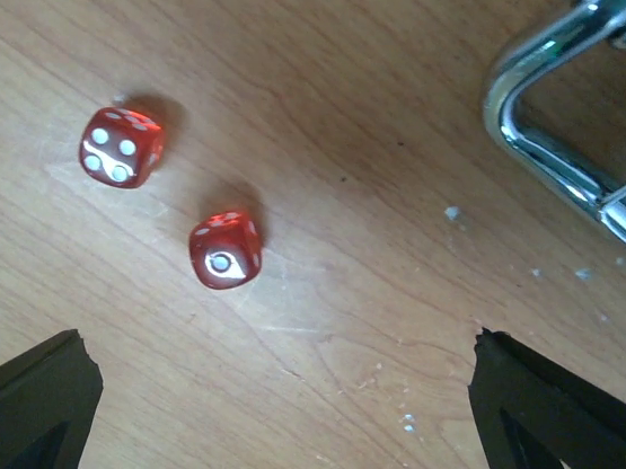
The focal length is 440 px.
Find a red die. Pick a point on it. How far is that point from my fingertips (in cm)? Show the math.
Where the fingertips would meet: pixel (281, 354), depth ≈ 9.5 cm
Red die: pixel (225, 244), depth ≈ 11.2 cm
Forward = object depth - fingertip depth = 11.2 - 9.5 = 1.7 cm
Right of the fingertips ≈ -1.4 cm
Down from the fingertips ≈ -2.2 cm
Straight-line distance = √(forward² + right² + down²) = √(1.7² + (-1.4)² + (-2.2)²) = 3.1 cm
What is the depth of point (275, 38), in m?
0.109
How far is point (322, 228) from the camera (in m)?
0.125
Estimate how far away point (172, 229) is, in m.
0.128
